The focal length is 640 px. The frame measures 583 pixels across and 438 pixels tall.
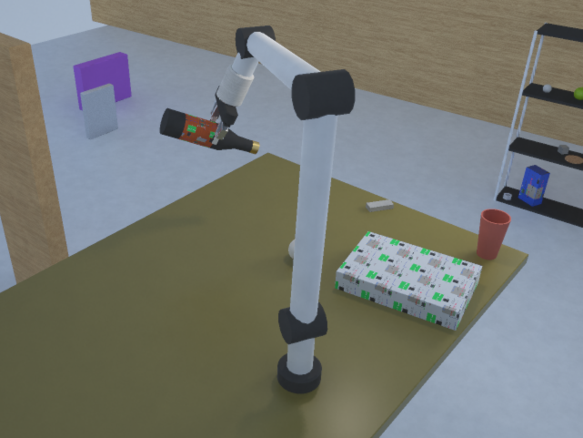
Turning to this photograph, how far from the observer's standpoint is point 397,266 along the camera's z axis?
144.5 centimetres

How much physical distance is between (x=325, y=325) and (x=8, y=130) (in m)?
1.540

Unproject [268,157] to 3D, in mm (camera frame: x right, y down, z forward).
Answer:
(-70, -187, 1973)

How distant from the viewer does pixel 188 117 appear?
4.684 ft

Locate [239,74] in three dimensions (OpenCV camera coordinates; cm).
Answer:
(-11.1, -30.8, 137.0)

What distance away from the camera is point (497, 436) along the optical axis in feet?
7.085

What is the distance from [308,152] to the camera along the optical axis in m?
0.924

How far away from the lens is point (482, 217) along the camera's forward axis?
1521 millimetres

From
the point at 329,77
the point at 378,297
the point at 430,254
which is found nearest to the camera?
the point at 329,77

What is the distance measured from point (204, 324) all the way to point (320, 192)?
19.74 inches

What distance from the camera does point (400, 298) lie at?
137.1cm

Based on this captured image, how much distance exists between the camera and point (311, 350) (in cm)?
115.0

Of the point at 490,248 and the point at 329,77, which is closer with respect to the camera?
the point at 329,77

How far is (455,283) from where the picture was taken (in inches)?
55.13

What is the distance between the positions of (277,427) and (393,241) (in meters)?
0.579

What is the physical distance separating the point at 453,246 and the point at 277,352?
580 mm

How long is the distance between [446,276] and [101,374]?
2.457ft

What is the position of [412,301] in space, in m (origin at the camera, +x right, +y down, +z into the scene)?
(0.253, 0.174, 1.361)

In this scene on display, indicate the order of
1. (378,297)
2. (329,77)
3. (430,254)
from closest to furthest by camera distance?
1. (329,77)
2. (378,297)
3. (430,254)

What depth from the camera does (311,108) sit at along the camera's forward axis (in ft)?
2.831

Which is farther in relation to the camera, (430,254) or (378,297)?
(430,254)

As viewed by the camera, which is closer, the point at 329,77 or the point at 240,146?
the point at 329,77

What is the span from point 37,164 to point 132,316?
3.513ft
